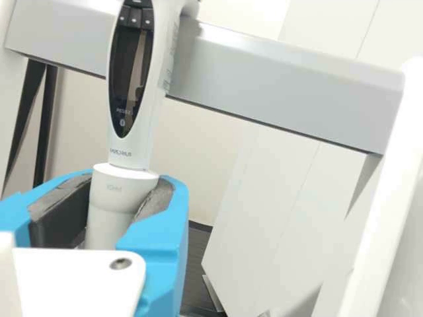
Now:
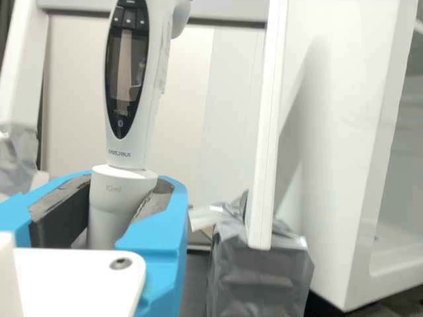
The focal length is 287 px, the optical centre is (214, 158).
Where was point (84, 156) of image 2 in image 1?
[100, 133]
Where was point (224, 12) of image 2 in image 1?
[306, 125]
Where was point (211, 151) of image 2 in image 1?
[238, 213]
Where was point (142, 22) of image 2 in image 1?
moved
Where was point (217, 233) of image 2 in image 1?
out of view
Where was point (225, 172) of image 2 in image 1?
[251, 257]
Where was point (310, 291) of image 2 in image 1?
out of view
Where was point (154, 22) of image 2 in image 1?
moved
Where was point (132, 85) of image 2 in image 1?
moved
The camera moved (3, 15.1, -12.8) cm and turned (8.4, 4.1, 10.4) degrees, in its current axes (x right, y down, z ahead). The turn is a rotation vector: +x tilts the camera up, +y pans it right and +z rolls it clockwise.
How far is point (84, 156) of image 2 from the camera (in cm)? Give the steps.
Same point in image 1: (100, 133)
Lens distortion: small
With the camera's turn undone = (100, 133) rotated by (-8.4, -4.1, -10.4) degrees = (76, 198)
Shift in y = 198 - 156 = 42 px
Pixels from centre = 198 - 158 = 40 px
Depth = (focal length * move down - pixels from centre * move ahead) / shift = (287 * 15.1 - 40 * (-12.8)) / 42 = (4333.7 - (-512)) / 42 = 4845.7 / 42 = 115.4 cm
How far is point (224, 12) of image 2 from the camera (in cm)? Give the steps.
Same point in image 1: (306, 125)
Lens distortion: small
With the camera's turn undone = (306, 125) rotated by (-8.4, -4.1, -10.4) degrees = (280, 153)
Shift in y = 153 - 12 = 141 px
Pixels from centre = 153 - 158 = -5 px
Depth = (focal length * move down - pixels from centre * move ahead) / shift = (287 * 15.1 - (-5) * (-12.8)) / 141 = (4333.7 - 64) / 141 = 4269.7 / 141 = 30.3 cm
